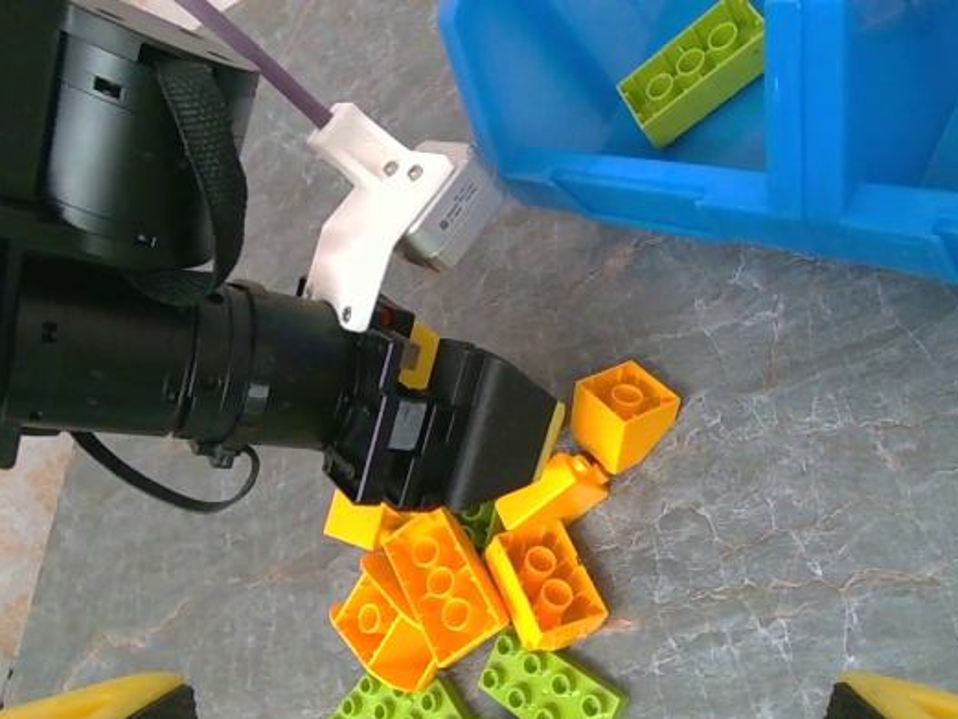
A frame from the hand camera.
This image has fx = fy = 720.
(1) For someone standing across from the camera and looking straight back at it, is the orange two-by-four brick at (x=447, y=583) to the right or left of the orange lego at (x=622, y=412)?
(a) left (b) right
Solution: b
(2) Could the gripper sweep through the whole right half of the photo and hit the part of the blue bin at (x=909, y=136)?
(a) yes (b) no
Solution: a
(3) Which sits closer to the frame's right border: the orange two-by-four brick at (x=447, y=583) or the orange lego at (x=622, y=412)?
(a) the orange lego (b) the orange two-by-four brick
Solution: a
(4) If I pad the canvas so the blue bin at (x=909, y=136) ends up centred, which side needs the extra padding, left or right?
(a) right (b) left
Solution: a
